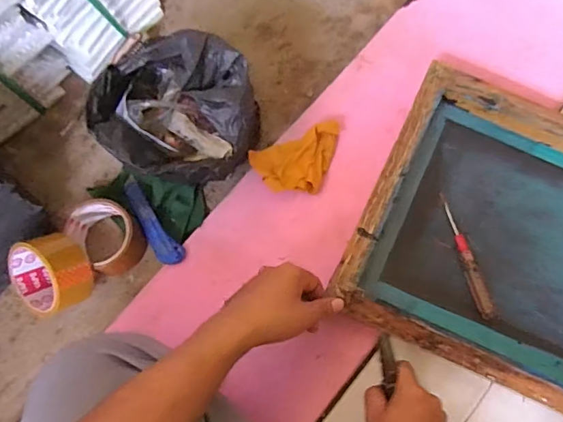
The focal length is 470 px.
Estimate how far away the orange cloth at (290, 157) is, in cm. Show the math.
Edge pixels: (250, 165), (341, 127)
Physical size across the view ≈ 13.2 cm
Size in the image = √((341 − 250)² + (165 − 127)²) = 99 px
Depth = focal length × physical size / size in the image = 470 × 13.2 / 99 = 62.7 cm
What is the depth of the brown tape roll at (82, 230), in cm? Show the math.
Edge pixels: (82, 203), (131, 269)
Physical size across the view ≈ 10.4 cm
Size in the image = √((131 − 82)² + (269 − 203)²) = 82 px
Depth = focal length × physical size / size in the image = 470 × 10.4 / 82 = 59.6 cm
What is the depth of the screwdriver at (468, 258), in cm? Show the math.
Edge pixels: (441, 196), (491, 320)
Physical size across the view ≈ 17.2 cm
Size in the image = √((491 − 441)² + (320 − 196)²) = 134 px
Depth = focal length × physical size / size in the image = 470 × 17.2 / 134 = 60.3 cm
